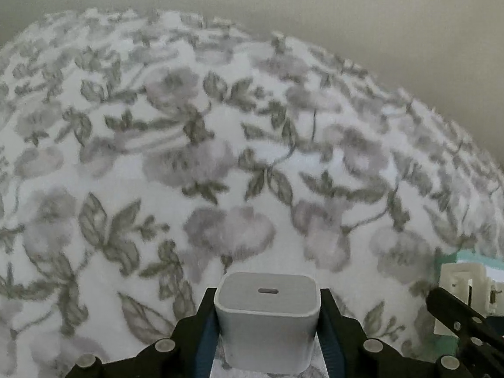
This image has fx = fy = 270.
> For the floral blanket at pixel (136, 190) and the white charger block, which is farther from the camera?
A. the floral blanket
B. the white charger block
A
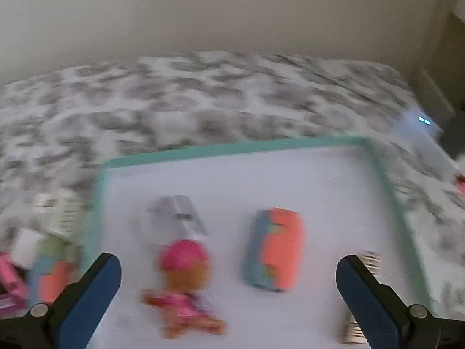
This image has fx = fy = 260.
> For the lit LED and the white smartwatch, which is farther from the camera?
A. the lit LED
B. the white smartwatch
A
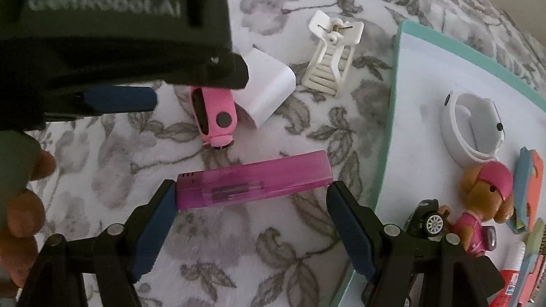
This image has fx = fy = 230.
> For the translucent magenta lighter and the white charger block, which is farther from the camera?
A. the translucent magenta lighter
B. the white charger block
B
